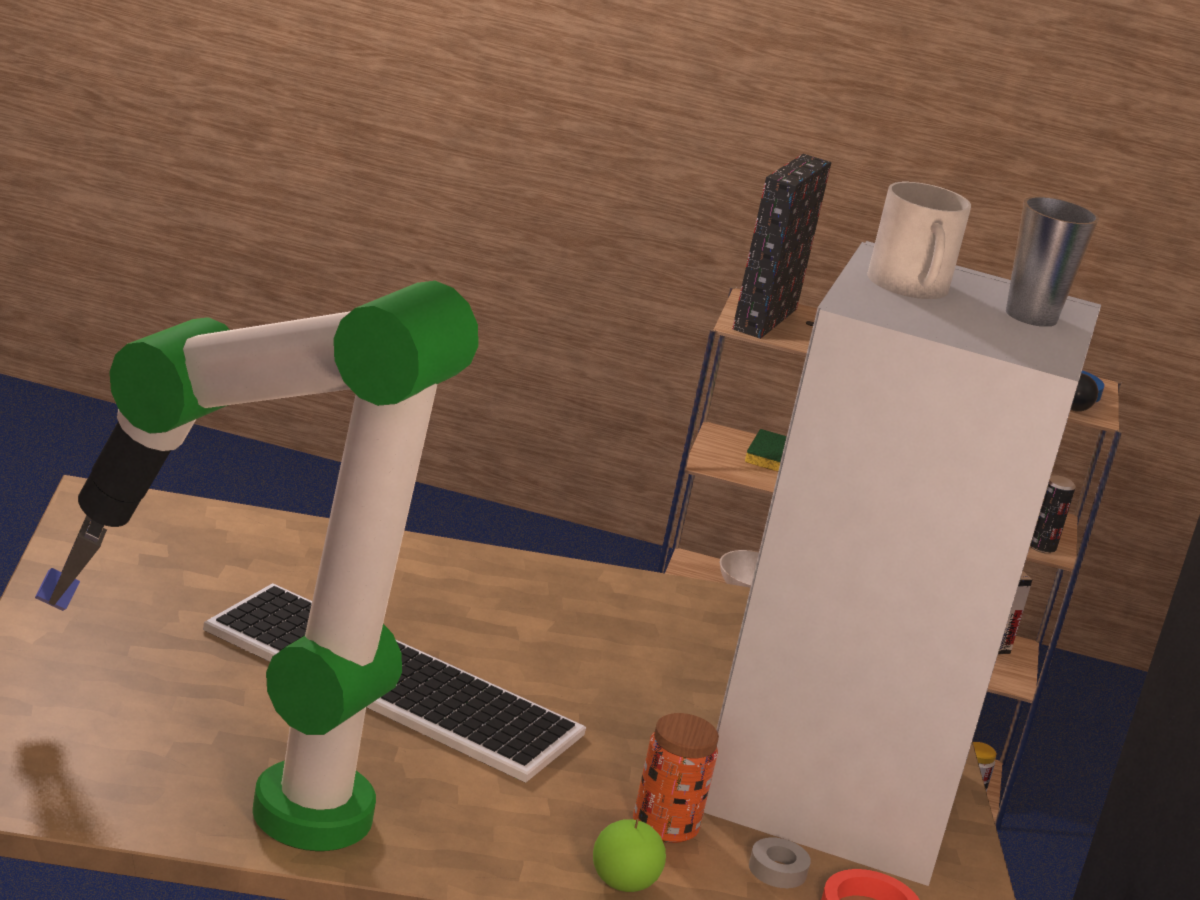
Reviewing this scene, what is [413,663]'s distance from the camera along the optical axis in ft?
8.380

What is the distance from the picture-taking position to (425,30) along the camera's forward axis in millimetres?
4669

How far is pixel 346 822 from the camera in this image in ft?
7.303

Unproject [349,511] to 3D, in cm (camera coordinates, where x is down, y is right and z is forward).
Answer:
(5.7, -23.3, 209.4)

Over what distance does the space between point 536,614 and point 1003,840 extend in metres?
1.730

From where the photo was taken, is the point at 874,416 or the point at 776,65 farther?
the point at 776,65

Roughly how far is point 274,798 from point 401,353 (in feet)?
1.697

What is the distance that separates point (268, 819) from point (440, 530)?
2661mm

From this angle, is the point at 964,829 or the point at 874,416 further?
the point at 964,829

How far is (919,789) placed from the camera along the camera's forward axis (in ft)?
7.651

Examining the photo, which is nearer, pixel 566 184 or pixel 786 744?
pixel 786 744

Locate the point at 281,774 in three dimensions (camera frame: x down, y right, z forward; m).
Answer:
(0.328, -0.322, 2.277)

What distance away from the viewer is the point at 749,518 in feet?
16.213

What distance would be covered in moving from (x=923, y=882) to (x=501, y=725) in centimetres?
48.5

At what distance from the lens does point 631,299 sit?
480.3 centimetres

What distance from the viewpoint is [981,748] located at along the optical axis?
4.224m

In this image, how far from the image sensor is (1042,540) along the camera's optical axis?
4.001 metres
